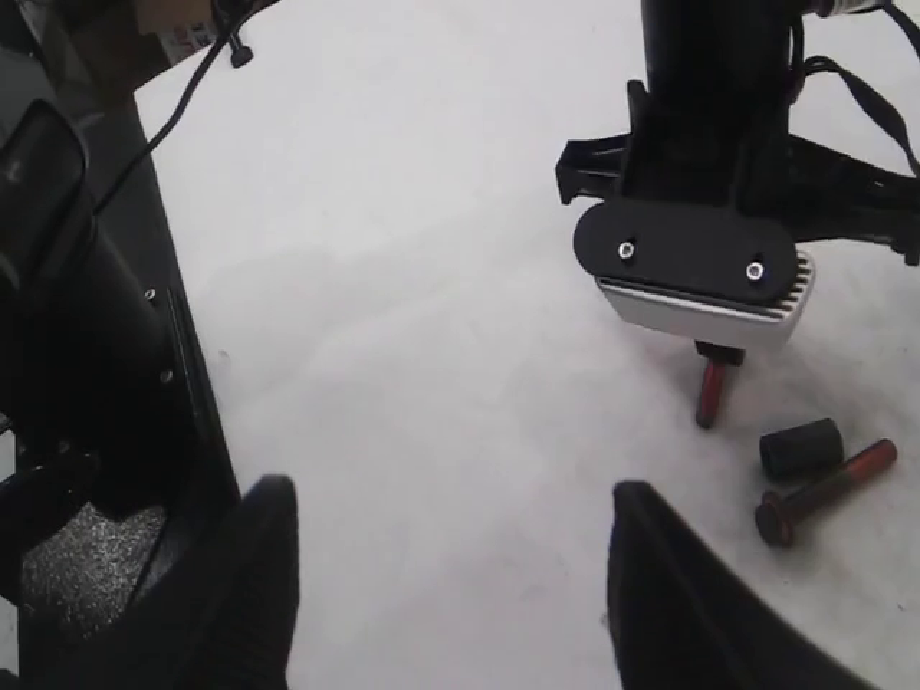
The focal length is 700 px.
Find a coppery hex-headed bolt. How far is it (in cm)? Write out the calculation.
Pixel: (778, 513)
Endpoints: (760, 532), (877, 441)
Size in the image = sqrt((877 - 760)**2 + (532 - 441)**2) = 148 px
Real size ~ 6.7 cm
Depth = focal length * real size / size in the image = 700 * 6.7 / 148 = 31.7 cm
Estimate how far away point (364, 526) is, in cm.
34.5
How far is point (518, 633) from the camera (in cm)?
29.6
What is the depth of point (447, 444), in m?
0.36
